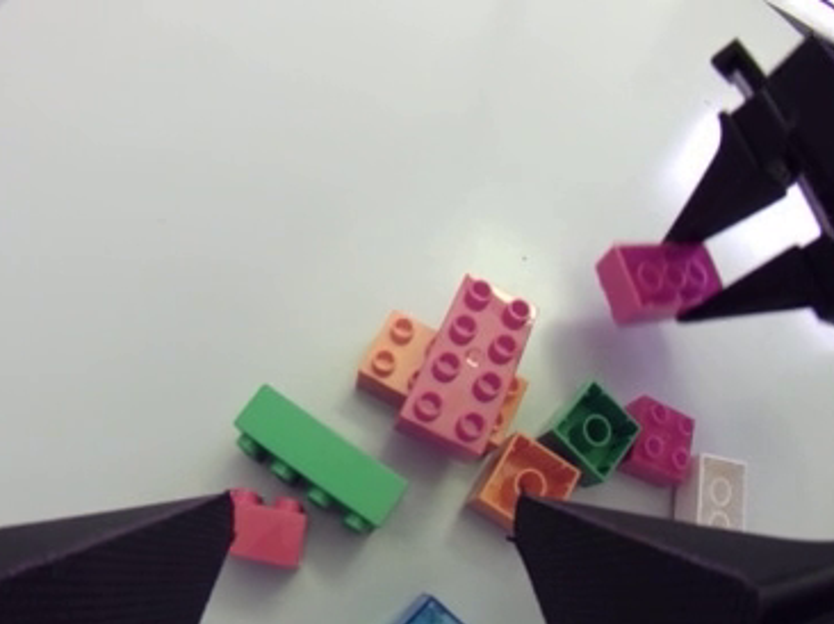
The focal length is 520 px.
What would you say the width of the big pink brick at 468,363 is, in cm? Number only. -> 3.2
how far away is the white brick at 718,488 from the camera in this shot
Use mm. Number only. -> 191
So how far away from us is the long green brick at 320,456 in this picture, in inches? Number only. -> 6.9
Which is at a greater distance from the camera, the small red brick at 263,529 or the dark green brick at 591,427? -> dark green brick
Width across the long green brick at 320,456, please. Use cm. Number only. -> 2.1
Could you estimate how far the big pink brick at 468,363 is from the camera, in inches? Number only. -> 7.1
